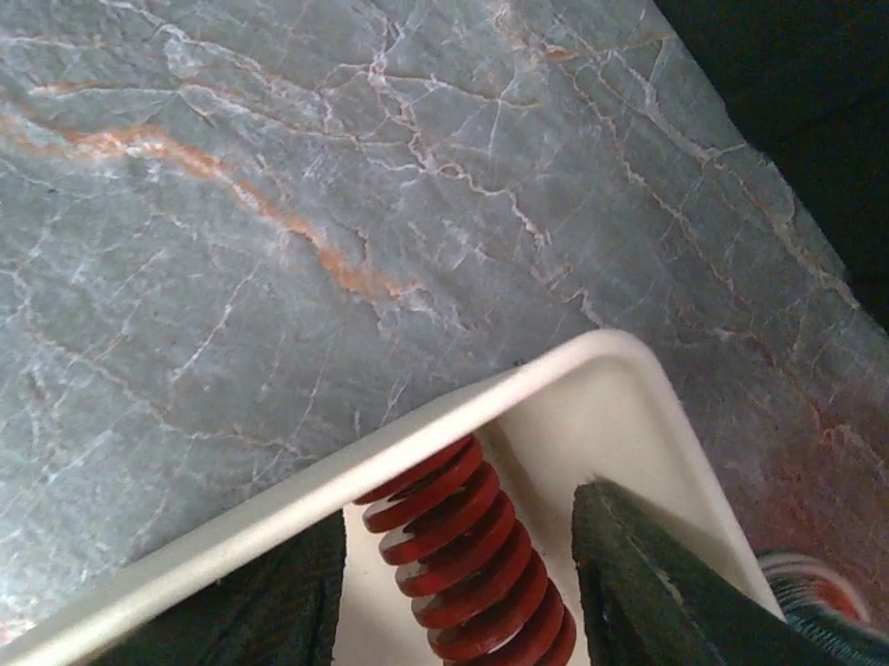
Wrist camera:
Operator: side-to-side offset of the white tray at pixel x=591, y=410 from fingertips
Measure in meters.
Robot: I'd say 0.025 m to the right.
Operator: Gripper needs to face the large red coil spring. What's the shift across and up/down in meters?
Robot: The move is 0.008 m to the right and 0.011 m down.
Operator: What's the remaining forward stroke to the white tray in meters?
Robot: About 0.006 m along the axis.
